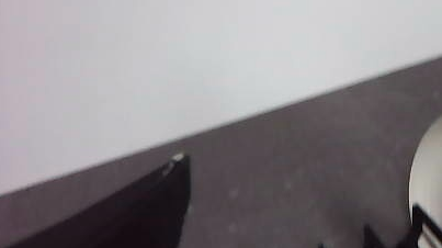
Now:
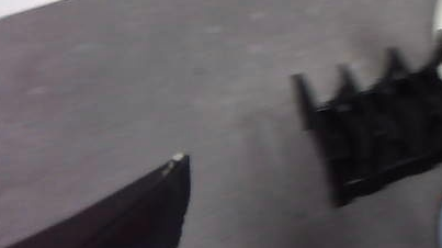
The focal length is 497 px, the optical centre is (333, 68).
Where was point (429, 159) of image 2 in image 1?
out of view
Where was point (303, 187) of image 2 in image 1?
out of view
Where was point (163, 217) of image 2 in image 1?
on the gripper
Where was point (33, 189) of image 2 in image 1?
out of view
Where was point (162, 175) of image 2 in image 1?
on the gripper
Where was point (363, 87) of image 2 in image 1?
out of view
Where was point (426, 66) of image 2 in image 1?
[401, 242]
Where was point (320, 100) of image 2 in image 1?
out of view
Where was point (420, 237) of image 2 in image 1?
out of view
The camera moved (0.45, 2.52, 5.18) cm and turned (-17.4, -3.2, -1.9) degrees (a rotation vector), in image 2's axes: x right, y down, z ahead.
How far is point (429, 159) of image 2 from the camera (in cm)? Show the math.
In image 1: out of view, so can't triangulate
Estimated depth ≈ 49.6 cm
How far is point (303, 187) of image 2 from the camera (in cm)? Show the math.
In image 1: out of view, so can't triangulate
Estimated depth ≈ 50.8 cm
